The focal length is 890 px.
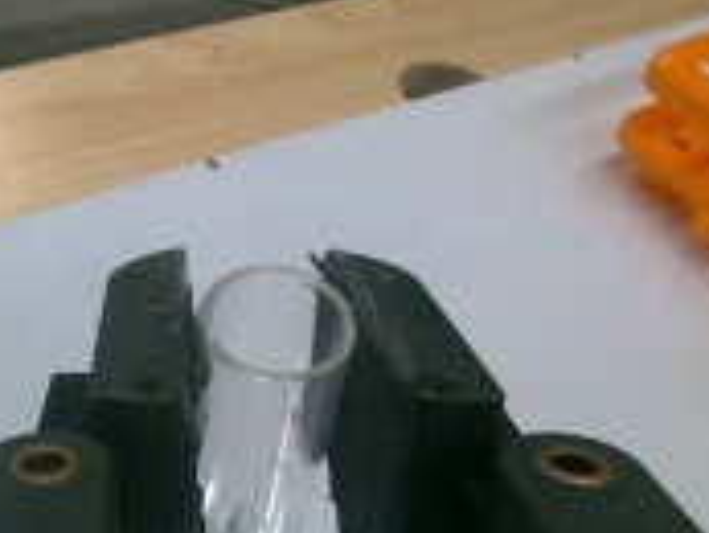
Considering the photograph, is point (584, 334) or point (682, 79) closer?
point (584, 334)

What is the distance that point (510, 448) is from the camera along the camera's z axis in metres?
0.078

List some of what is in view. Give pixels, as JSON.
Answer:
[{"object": "clear tube", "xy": [272, 387]}]

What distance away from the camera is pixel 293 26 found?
1.419 feet

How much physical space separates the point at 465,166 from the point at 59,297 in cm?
16.8

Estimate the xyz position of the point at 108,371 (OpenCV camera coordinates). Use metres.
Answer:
(-0.023, 0.010, 0.079)

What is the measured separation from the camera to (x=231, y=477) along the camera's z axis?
0.089m

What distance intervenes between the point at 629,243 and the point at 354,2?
0.198 meters

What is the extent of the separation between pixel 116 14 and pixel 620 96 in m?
1.373

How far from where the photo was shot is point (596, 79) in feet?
1.384

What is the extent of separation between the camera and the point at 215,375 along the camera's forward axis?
85 millimetres

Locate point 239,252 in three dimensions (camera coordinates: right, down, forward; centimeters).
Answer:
(-3.7, -0.5, 28.6)

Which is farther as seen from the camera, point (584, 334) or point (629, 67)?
point (629, 67)

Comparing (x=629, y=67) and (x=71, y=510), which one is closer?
(x=71, y=510)

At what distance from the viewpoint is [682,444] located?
0.925 ft

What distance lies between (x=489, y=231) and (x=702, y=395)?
0.084 meters

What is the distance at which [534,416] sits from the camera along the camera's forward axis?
0.895 ft

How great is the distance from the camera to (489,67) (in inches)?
17.63
